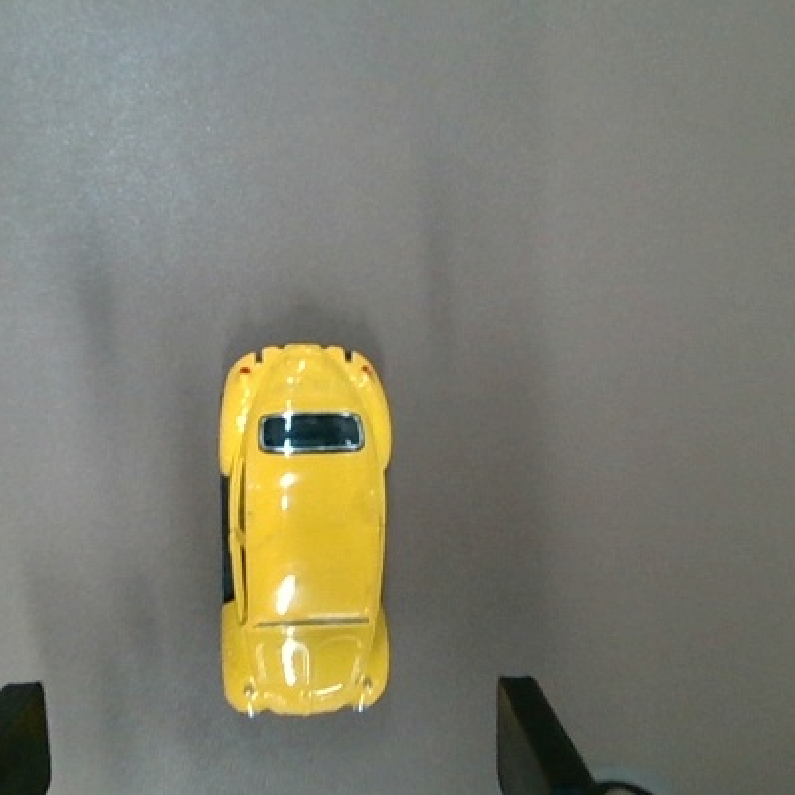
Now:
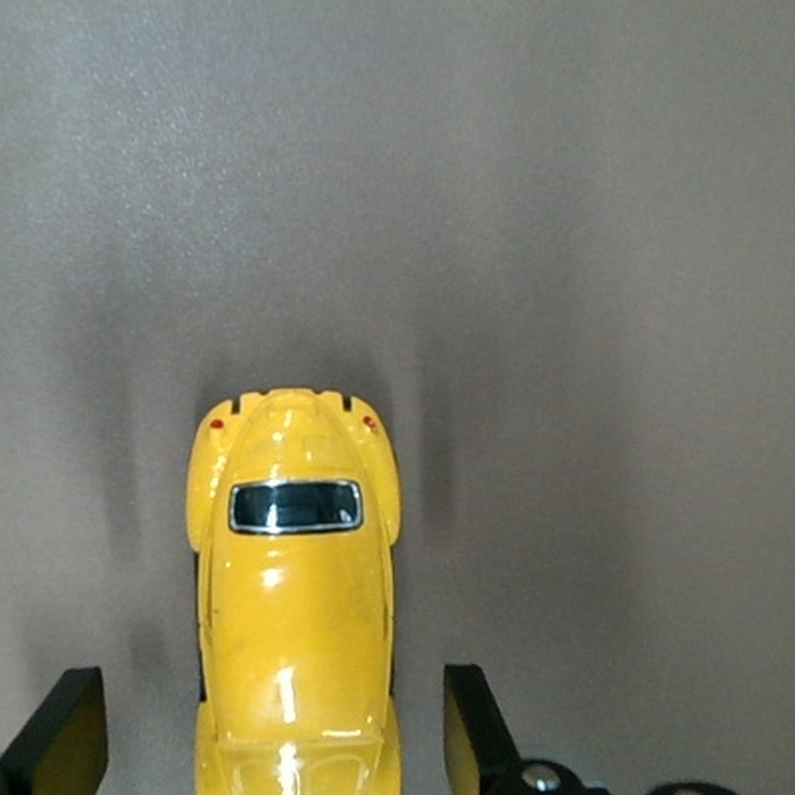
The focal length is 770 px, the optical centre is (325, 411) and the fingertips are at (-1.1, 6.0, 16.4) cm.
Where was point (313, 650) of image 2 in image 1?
[323, 548]
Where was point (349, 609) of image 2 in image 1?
[352, 516]
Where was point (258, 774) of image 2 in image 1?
[275, 653]
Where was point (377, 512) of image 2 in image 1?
[373, 441]
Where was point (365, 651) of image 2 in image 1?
[364, 550]
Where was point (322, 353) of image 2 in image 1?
[326, 317]
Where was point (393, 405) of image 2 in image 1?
[384, 360]
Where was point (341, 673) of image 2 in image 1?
[345, 567]
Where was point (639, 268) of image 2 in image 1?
[582, 252]
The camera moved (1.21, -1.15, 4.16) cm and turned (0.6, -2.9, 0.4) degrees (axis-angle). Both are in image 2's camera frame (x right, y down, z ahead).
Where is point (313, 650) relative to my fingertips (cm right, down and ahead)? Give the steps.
Match in image 1: (323, 548)
Lens distortion: small
Corrected for the turn = (323, 548) rotated by (-0.6, 2.9, -0.4) degrees = (363, 556)
Parallax in y = 556 − 650 = -94 px
Pixels from centre = 556 − 411 = 145 px
Depth = (focal length × move down − pixels from centre × move ahead) / parallax = (770 × (-1.15) − 145 × 4.16) / (-94) = (-885.5 − 603.2) / (-94) = -1488.7 / (-94) = 15.8 cm
Right of the camera = (x − centre x) × depth / focal length = (313 − 325) × 15.8 / 770 = -0.2 cm
Down from the camera = (y − centre y) × depth / focal length = (650 − 411) × 15.8 / 770 = 4.9 cm
From the fingertips = (right, down, depth) − fingertips = (-0.2, 4.9, 15.8) − (-1.1, 6.0, 16.4) = (0.9, -1.1, -0.6) cm
Between the fingers? maybe
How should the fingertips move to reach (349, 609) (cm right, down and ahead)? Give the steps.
Match in image 1: (352, 516)
Lens distortion: small
Corrected for the turn = (352, 516) rotated by (-0.6, 2.9, -0.4) degrees = (392, 524)
Parallax in y = 524 − 609 = -85 px
Pixels from centre = 524 − 411 = 113 px
Depth = (focal length × move down − pixels from centre × move ahead) / parallax = (770 × (-1.15) − 113 × 4.16) / (-85) = (-885.5 − 470.08) / (-85) = -1355.58 / (-85) = 15.9 cm
Right of the camera = (x − centre x) × depth / focal length = (349 − 325) × 15.9 / 770 = 0.5 cm
Down from the camera = (y − centre y) × depth / focal length = (609 − 411) × 15.9 / 770 = 4.1 cm
From the fingertips = (right, down, depth) − fingertips = (0.5, 4.1, 15.9) − (-1.1, 6.0, 16.4) = (1.6, -1.9, -0.5) cm
Between the fingers? no
